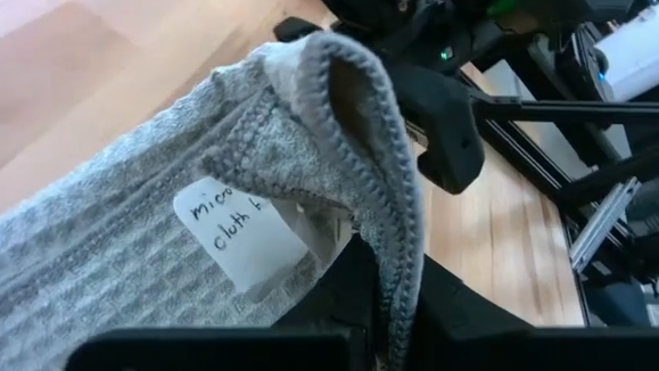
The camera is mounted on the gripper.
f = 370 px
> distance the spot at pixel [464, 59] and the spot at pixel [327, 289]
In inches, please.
8.4
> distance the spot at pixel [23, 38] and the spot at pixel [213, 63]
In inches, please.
4.1
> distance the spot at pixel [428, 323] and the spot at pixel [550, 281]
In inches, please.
17.7
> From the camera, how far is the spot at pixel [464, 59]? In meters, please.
0.236
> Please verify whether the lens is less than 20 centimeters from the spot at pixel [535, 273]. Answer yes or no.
no
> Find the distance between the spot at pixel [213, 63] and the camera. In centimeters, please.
26.7
